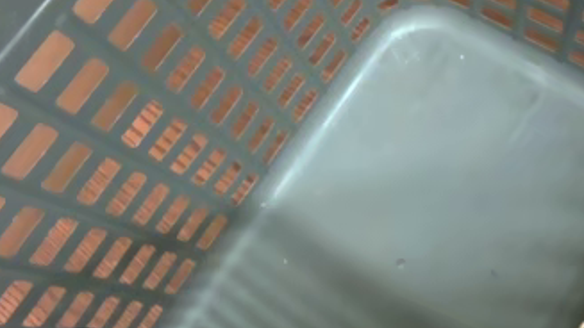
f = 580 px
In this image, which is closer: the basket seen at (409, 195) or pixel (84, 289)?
Pixel (84, 289) is closer to the camera.
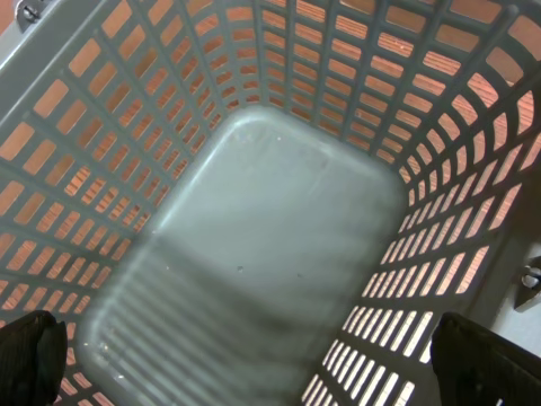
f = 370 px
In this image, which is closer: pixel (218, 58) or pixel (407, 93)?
Pixel (407, 93) is closer to the camera.
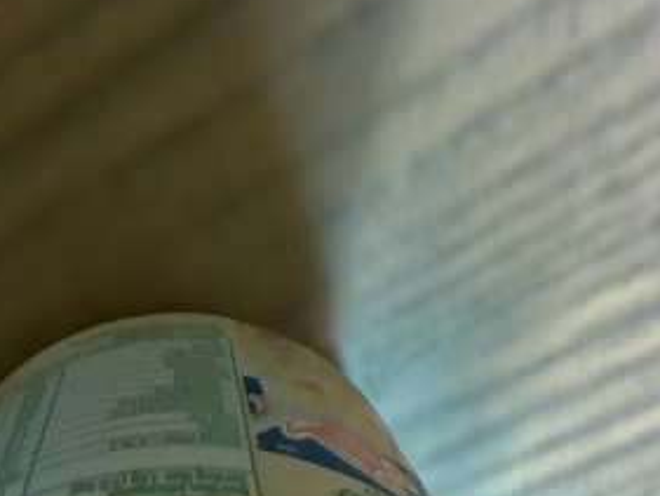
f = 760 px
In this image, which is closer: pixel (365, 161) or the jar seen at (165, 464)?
The jar seen at (165, 464) is closer to the camera.
